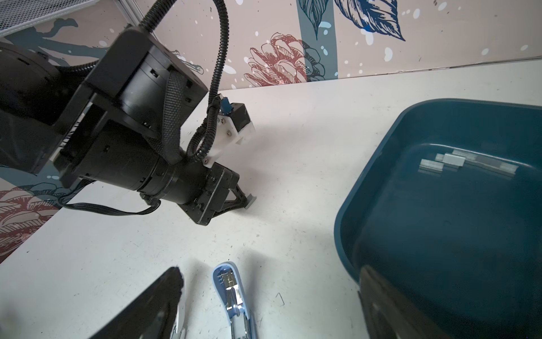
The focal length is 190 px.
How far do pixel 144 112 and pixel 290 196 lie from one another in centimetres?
21.5

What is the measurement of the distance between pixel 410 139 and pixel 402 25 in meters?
0.281

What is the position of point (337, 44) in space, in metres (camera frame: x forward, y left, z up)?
(0.468, -0.165, 0.281)

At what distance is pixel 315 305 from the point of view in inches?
7.87

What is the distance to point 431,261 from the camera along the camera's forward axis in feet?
0.630

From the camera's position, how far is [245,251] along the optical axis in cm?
26.2

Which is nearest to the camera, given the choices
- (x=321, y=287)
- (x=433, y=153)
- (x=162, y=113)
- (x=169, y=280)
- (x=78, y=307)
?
(x=169, y=280)

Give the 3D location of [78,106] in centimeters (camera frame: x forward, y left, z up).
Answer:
(12.6, 12.8, 3.7)

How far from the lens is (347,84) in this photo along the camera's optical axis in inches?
17.78

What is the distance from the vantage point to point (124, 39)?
12.4 cm

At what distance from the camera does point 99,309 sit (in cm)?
27.6

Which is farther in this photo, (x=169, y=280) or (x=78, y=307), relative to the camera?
(x=78, y=307)

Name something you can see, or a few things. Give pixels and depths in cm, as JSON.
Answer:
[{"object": "tray", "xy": [367, 175], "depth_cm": 20.4}]

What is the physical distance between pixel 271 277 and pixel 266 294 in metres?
0.018

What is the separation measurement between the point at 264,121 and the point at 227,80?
12.94 inches

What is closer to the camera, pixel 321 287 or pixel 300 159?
pixel 321 287

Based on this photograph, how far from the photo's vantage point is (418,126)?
25.9 centimetres

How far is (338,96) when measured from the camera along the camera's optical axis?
16.93 inches
